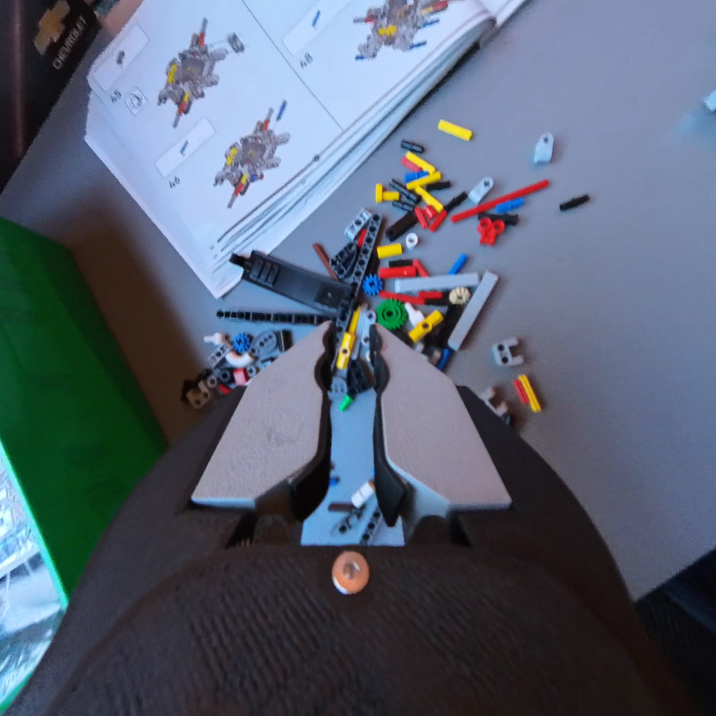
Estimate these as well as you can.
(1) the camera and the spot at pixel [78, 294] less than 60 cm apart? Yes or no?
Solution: Yes.
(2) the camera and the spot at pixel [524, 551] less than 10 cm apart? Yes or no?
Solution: Yes.
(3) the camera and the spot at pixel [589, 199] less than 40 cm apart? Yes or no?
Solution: Yes.
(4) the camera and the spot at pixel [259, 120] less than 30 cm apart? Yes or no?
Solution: Yes.
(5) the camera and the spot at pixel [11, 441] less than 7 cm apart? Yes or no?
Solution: No.
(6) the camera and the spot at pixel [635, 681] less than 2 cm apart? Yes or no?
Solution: No.
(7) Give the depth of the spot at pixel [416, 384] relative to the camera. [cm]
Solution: I'd estimate 9.6 cm.
